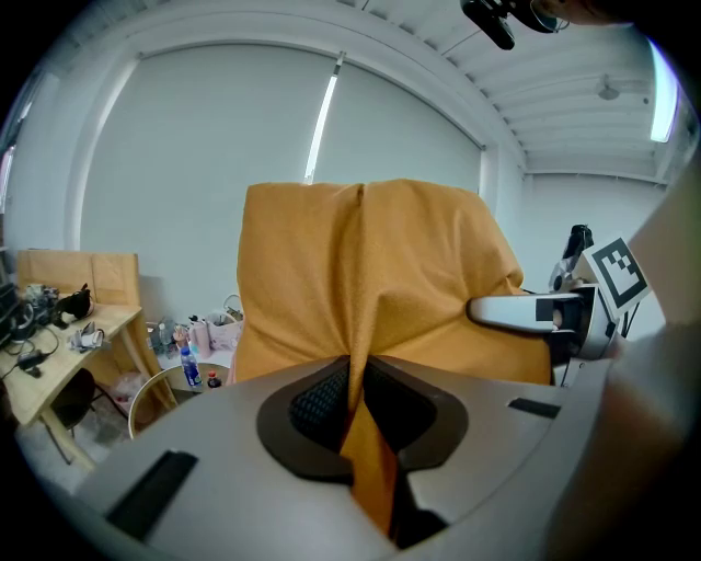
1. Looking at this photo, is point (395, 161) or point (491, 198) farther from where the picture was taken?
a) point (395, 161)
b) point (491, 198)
b) point (491, 198)
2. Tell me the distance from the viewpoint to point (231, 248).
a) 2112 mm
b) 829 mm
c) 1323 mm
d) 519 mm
b) 829 mm
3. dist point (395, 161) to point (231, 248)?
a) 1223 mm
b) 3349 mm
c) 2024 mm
a) 1223 mm
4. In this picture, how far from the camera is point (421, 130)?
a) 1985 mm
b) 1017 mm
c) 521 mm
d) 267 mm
b) 1017 mm
